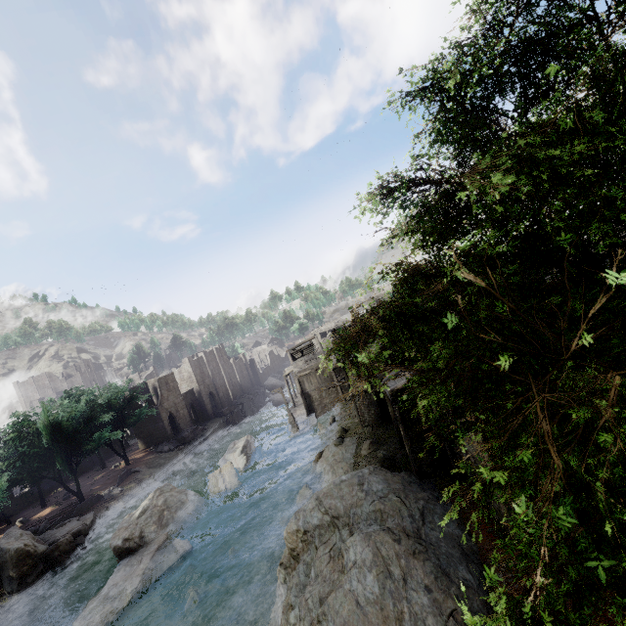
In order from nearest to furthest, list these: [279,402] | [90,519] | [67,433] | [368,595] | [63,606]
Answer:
[368,595], [63,606], [90,519], [67,433], [279,402]

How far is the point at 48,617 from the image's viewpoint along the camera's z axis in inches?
788

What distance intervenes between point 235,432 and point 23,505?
90.4 feet

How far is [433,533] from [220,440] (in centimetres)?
4181

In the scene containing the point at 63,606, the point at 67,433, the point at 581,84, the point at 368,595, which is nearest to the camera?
the point at 581,84

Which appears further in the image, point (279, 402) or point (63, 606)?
point (279, 402)

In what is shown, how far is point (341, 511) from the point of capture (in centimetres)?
1442

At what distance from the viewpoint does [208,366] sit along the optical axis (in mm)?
64500

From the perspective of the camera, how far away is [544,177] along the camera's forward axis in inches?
150

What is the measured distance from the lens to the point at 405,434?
16344 mm

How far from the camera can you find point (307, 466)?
28.1 m

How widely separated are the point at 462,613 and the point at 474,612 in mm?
434

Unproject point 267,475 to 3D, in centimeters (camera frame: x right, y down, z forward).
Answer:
(-440, 1576, 3028)

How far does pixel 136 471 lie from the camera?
40656 millimetres

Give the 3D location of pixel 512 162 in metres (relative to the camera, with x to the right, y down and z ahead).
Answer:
(2.58, -1.94, 4.05)

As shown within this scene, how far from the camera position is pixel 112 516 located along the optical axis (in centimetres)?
3155

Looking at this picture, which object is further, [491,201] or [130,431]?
[130,431]

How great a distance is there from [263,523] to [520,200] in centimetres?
2550

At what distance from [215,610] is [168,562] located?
649 centimetres

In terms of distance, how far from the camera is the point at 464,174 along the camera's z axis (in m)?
4.61

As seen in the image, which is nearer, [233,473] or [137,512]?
[137,512]

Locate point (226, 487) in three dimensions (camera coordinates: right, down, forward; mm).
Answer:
(-8725, 17597, 31547)

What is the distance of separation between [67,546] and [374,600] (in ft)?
94.2
